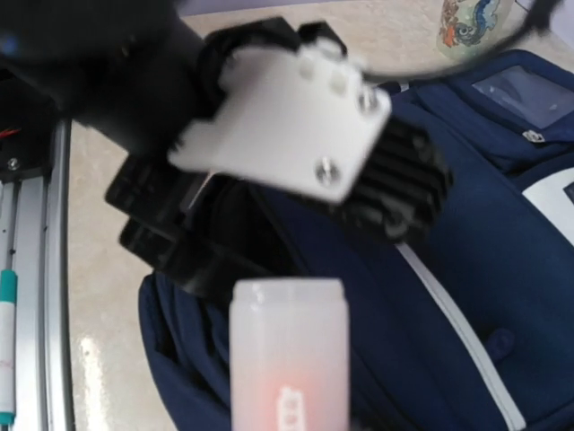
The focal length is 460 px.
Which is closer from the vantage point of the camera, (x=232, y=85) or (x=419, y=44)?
(x=232, y=85)

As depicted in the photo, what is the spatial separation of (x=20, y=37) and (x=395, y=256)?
20.4cm

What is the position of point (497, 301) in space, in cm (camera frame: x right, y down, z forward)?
(11.7, 4.7, 23.4)

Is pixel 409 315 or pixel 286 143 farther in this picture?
pixel 409 315

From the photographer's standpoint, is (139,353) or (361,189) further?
(139,353)

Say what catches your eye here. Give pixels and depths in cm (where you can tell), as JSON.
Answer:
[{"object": "teal pen", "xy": [7, 341]}, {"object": "translucent white tube", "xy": [289, 341], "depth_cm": 8.6}]

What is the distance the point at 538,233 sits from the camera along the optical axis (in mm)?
258

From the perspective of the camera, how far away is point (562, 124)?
328 millimetres

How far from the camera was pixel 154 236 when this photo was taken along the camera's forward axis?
0.659 ft

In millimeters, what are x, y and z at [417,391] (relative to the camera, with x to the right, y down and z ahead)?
(64, 83, 204)

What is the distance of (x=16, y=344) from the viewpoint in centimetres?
29.9

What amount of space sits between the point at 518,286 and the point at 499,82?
218 mm

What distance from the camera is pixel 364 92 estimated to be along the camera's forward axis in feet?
0.442

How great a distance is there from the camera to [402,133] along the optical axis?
0.131 m

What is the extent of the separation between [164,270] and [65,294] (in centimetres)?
18.4

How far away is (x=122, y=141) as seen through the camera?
0.171m

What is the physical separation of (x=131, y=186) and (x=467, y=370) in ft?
0.575

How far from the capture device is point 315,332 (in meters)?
0.087
